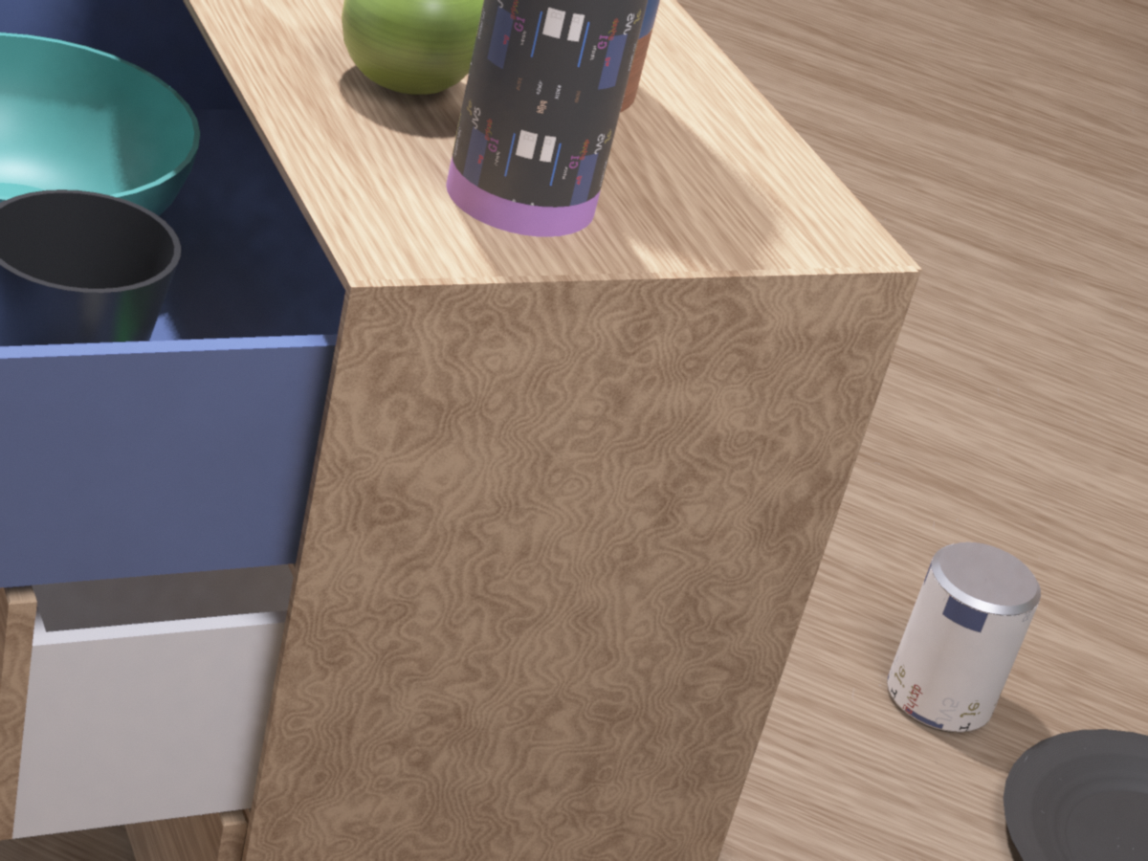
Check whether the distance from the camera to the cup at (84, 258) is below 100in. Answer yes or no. yes
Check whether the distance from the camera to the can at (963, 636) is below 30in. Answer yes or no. no
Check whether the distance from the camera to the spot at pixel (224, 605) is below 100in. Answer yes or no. yes
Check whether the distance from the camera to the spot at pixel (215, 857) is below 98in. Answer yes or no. yes
